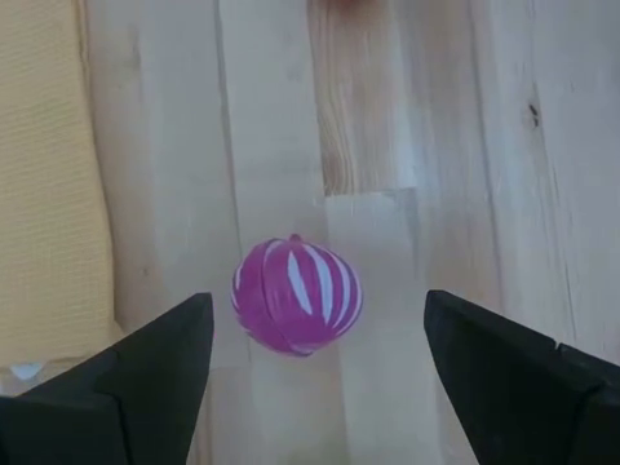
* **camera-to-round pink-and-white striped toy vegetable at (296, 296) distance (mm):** 157
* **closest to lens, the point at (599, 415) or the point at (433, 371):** point at (599, 415)
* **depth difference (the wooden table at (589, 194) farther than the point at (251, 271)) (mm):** 36
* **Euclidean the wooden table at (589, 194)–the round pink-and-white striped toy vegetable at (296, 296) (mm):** 150
